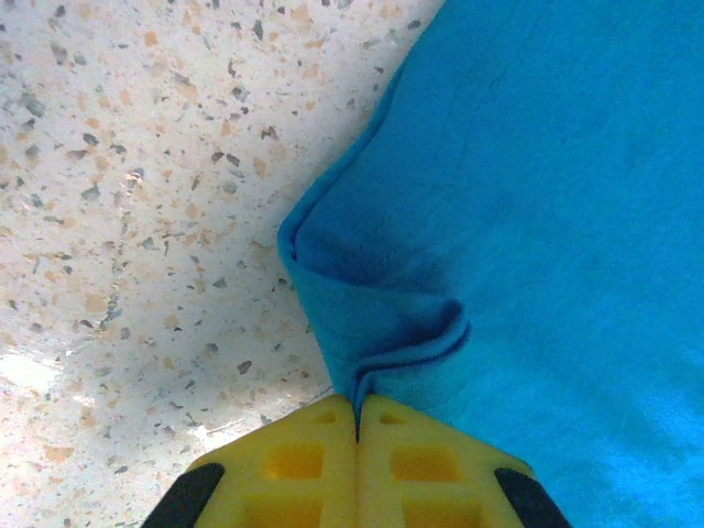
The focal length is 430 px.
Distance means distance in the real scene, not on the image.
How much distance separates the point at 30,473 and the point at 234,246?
0.216 feet

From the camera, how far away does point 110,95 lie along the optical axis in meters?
0.080

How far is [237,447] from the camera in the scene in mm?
68

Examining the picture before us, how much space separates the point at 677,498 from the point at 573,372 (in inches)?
2.64

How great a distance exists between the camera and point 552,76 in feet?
0.328

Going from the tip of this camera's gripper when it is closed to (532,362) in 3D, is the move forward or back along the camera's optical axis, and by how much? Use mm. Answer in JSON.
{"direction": "forward", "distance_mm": 22}

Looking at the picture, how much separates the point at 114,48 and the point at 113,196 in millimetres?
27

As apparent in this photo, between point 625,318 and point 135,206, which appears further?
point 625,318

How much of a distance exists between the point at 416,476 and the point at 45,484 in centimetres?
8.2

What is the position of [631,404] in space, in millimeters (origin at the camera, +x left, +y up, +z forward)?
(-85, -43, 128)

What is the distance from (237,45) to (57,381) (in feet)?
0.257

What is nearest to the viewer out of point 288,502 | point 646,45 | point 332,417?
point 288,502

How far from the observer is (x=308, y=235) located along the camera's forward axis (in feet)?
0.309

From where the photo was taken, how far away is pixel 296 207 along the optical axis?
93mm

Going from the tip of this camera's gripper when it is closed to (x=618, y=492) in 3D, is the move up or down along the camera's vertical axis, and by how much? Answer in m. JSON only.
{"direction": "down", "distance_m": 0.039}

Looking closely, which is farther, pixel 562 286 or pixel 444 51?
pixel 562 286

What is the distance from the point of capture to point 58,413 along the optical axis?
0.090 metres

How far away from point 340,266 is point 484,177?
0.040 meters

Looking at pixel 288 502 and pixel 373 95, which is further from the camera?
pixel 373 95

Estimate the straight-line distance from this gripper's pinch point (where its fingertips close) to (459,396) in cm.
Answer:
3.1

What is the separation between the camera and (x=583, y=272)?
0.114 meters

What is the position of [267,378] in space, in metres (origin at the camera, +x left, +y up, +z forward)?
(0.020, -0.027, 0.101)

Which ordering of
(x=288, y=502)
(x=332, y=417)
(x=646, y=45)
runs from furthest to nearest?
(x=646, y=45) → (x=332, y=417) → (x=288, y=502)

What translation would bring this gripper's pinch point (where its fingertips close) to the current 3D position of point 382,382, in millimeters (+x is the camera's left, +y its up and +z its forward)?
(-6, 7, 5)

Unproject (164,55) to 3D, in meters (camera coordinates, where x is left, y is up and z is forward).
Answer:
(0.036, 0.040, 0.081)

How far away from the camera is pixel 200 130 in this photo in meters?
0.086

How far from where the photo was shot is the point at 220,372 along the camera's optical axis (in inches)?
3.84
